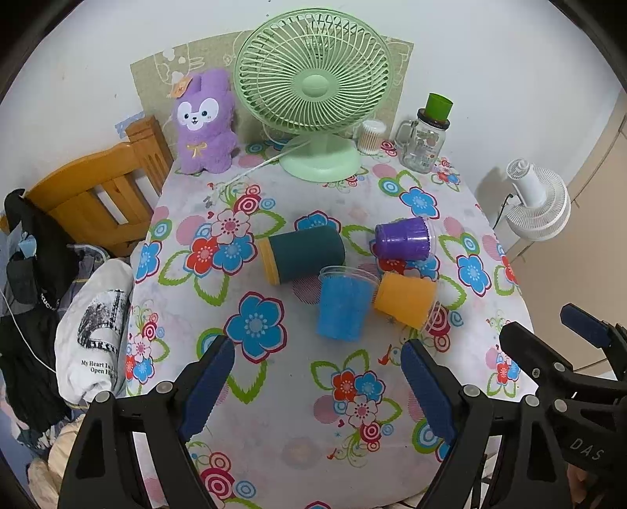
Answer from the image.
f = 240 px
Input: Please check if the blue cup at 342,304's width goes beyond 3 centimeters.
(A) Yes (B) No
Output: A
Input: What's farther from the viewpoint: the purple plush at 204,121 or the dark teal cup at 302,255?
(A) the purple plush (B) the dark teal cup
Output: A
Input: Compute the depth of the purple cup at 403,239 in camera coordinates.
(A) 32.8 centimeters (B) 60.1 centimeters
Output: A
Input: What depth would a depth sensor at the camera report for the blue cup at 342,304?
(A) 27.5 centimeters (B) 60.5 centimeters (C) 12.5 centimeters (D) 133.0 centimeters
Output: A
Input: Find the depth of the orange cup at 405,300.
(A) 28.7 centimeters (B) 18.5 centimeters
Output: A
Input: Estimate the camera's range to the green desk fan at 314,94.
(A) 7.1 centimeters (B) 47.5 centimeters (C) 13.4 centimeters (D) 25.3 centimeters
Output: D
